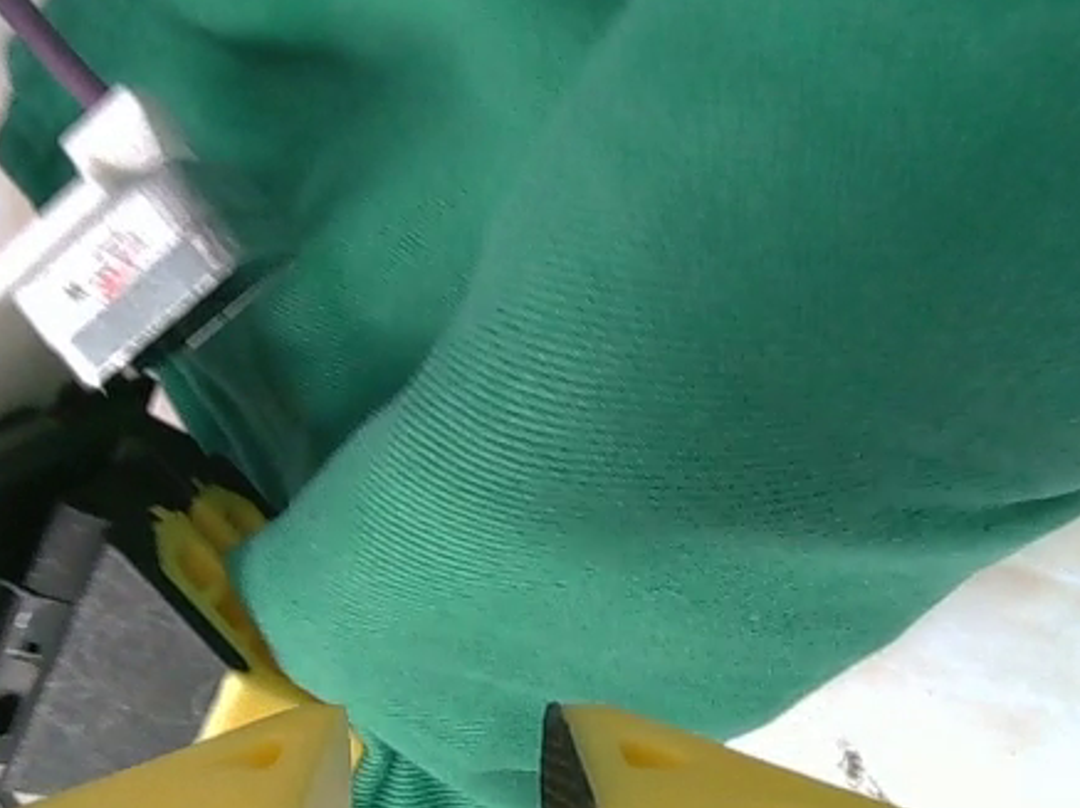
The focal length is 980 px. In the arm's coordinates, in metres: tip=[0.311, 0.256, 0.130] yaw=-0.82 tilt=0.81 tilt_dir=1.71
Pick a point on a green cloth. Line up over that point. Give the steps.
Green cloth: pixel (740, 151)
Where the gripper would land: (709, 630)
Gap right in the image ~ 0.013 m
Gap up in the image ~ 0.061 m
Image right, in the arm's axes = (cos(yaw), sin(yaw)) = (cos(-0.82), sin(-0.82)) = (0.682, -0.731)
Image up, in the arm's axes = (-sin(yaw), cos(yaw)) = (0.731, 0.682)
Move = gap right * image right + gap up * image up = 0.013 * (0.682, -0.731) + 0.061 * (0.731, 0.682) = (0.053, 0.032) m
New position = tip + move = (0.311, 0.256) + (0.053, 0.032) = (0.364, 0.288) m
Distance to move = sqrt(0.053**2 + 0.032**2) = 0.062 m
Already lined up (within 0.02 m)? 0.062 >= 0.02, so no
